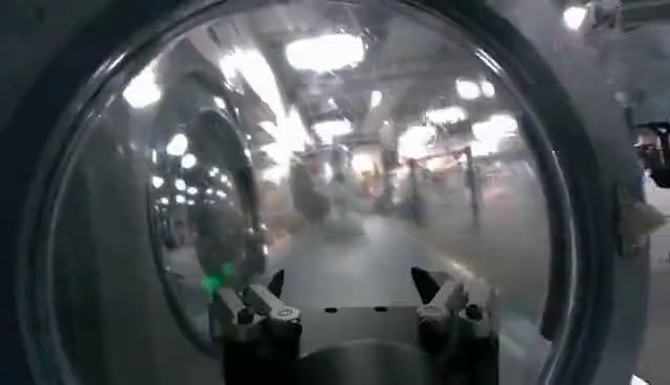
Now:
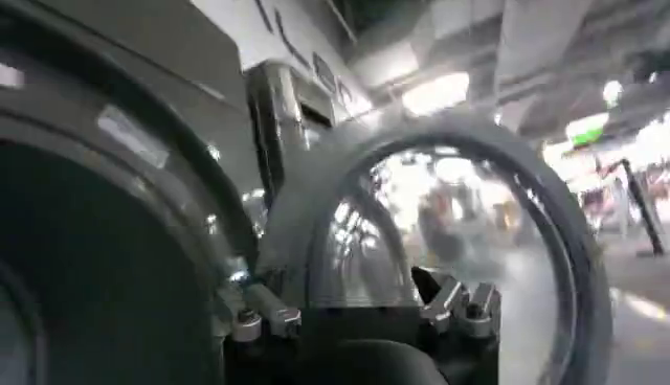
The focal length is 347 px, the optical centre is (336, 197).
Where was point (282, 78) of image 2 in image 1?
out of view
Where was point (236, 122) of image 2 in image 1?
out of view
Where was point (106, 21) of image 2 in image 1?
out of view
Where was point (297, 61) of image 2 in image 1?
out of view
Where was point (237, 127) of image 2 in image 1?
out of view
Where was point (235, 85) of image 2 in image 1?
out of view
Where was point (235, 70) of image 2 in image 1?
out of view
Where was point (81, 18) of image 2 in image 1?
out of view
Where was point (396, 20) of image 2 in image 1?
out of view
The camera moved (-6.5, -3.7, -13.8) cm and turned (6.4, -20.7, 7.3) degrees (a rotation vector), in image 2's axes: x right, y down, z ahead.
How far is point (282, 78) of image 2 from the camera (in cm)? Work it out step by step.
In image 1: out of view, so can't triangulate
Estimated depth ≈ 72.2 cm
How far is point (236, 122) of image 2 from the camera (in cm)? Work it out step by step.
In image 1: out of view, so can't triangulate
Estimated depth ≈ 52.0 cm
